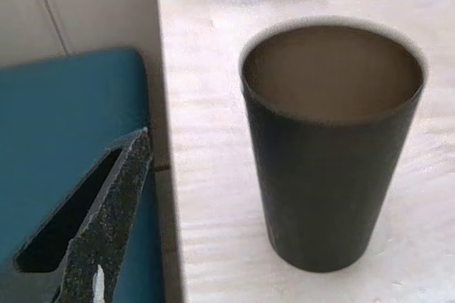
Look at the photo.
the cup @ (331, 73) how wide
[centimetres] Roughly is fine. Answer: roughly 7cm
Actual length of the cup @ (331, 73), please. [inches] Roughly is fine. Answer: roughly 5in
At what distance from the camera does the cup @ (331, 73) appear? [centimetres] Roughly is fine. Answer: roughly 21cm
